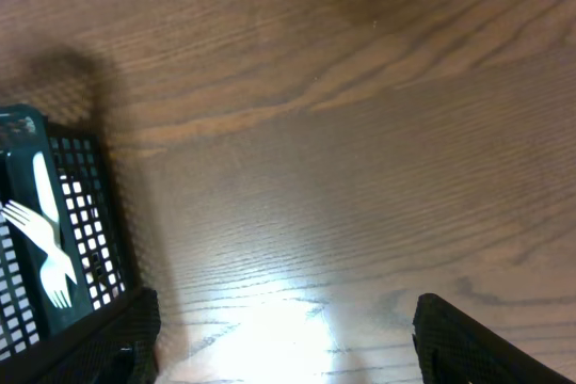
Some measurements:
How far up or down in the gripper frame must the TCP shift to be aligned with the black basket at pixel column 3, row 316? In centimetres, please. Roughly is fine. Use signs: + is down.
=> 16
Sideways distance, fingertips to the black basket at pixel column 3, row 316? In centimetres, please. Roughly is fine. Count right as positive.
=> -26
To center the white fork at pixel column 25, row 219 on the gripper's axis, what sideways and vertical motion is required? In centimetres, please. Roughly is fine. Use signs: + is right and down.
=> -25, 9
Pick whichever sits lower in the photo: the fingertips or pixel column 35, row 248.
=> the fingertips
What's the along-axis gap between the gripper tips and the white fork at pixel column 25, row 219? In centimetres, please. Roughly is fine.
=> 22
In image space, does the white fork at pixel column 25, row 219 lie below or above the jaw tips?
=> above
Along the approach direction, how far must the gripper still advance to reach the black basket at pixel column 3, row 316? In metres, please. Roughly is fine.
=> 0.16
